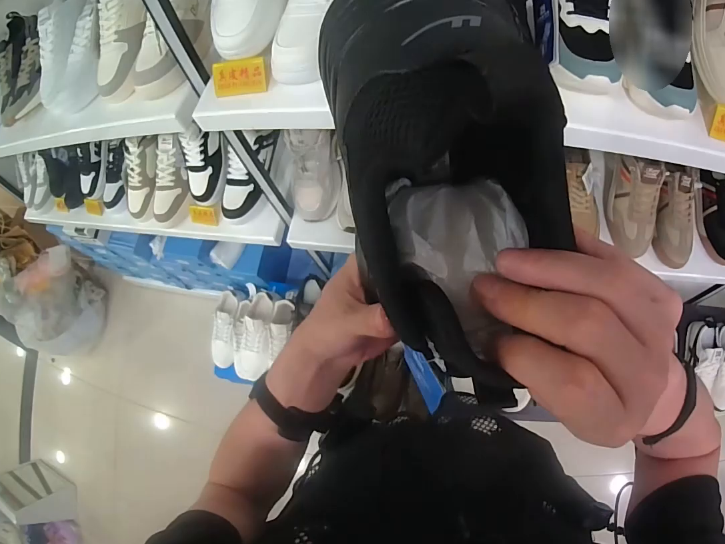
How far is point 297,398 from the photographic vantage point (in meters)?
0.333

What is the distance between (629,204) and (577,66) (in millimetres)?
426

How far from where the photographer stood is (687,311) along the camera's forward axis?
88.8 cm

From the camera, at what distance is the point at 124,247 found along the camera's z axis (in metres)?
1.188

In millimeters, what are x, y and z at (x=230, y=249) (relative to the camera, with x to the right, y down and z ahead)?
(-383, -61, 1139)

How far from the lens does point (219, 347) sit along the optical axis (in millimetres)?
1260

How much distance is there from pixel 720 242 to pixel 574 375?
32.57 inches

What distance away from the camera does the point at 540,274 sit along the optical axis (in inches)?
5.50

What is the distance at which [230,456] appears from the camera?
346mm

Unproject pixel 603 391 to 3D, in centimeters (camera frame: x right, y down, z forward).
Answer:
(8.2, 4.3, 12.0)

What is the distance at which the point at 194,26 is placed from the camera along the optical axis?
0.478 m

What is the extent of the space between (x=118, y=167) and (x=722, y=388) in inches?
66.87

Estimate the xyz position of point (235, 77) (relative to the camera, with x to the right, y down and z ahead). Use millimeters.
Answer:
(-163, -229, 441)

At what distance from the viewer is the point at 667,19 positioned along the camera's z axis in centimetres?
31.3

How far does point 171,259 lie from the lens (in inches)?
47.34
